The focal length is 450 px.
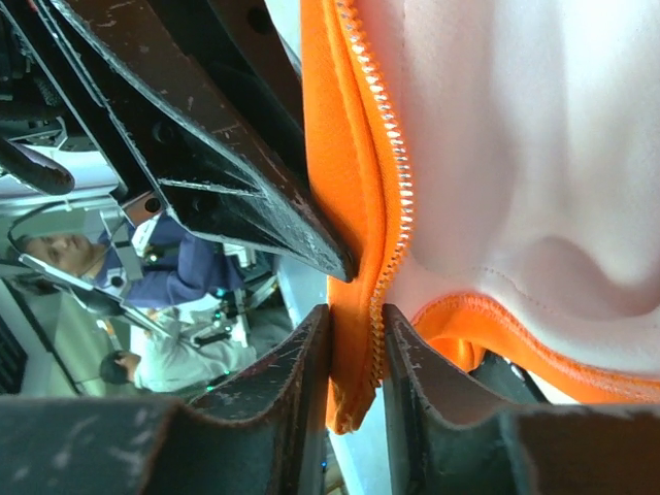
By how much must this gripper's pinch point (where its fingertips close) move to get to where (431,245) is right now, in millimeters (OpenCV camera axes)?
(26, -22, 3)

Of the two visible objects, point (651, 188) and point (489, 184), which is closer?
point (651, 188)

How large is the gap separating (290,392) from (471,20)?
0.10m

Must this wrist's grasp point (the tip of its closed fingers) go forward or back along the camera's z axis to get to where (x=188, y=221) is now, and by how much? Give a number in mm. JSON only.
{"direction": "forward", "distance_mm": 29}

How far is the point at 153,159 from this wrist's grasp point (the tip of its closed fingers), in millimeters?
89

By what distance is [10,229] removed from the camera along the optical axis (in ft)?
2.72

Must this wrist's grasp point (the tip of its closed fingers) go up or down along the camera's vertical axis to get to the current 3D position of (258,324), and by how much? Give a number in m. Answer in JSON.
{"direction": "down", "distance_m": 0.510}

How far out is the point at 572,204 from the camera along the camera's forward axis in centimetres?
12.7

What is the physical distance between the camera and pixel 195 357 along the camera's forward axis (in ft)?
9.36

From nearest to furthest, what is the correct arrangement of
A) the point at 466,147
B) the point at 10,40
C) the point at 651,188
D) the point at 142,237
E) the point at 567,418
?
the point at 567,418, the point at 651,188, the point at 466,147, the point at 10,40, the point at 142,237

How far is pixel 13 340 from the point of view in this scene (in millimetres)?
4131

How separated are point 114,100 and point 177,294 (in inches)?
56.31

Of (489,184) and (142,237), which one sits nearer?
(489,184)

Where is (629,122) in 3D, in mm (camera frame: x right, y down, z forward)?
(73, -30, 101)

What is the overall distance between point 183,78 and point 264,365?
0.09 m

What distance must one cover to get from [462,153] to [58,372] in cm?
509.0

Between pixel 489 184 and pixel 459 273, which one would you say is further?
pixel 459 273

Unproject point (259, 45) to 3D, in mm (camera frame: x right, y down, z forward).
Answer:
(-22, -62, 140)

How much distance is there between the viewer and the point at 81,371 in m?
4.47

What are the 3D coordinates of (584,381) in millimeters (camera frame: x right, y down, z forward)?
(75, 39, 124)

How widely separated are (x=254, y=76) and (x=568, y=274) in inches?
4.58

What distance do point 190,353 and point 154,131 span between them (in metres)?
2.88

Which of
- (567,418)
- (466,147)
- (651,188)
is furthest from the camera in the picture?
(466,147)

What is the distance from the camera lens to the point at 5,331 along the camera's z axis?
4051 millimetres

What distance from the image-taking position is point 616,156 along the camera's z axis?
10.8 cm

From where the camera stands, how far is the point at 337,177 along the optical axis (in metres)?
0.12

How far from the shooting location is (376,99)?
0.345 feet
